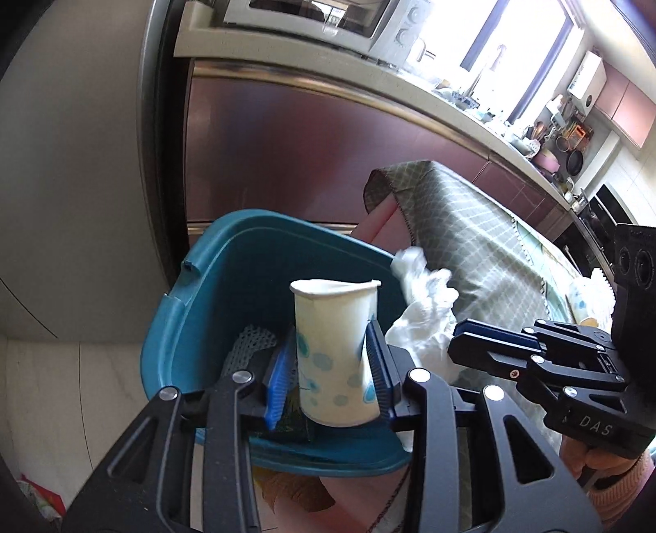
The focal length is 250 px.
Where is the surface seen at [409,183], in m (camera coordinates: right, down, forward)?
(0.104, -0.106, 0.310)

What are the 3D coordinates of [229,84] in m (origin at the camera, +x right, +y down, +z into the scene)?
(-0.140, -0.250, 0.264)

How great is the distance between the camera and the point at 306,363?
0.113 metres

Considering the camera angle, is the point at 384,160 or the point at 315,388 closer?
the point at 315,388

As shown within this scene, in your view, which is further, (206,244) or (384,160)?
(384,160)

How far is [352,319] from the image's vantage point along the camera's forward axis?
0.354 ft

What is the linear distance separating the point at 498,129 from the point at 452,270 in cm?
146.0

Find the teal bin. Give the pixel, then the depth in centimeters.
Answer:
(230, 229), 18.7 centimeters

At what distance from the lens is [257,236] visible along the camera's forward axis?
8.02 inches

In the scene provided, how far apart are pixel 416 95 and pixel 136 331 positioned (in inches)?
33.69

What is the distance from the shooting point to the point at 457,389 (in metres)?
0.072

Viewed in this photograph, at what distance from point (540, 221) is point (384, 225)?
1.426m

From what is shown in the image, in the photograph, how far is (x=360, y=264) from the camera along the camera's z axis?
215mm

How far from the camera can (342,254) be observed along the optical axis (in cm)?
21.3

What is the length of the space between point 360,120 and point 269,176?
0.617 feet

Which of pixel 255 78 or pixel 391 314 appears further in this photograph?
pixel 255 78

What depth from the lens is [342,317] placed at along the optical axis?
0.107 m

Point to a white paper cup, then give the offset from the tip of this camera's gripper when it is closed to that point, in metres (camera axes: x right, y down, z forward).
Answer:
(332, 356), offset (0.001, 0.006, -0.023)

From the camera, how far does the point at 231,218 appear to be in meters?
0.193

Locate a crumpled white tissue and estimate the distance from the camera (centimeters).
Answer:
[422,295], 13.9 centimeters
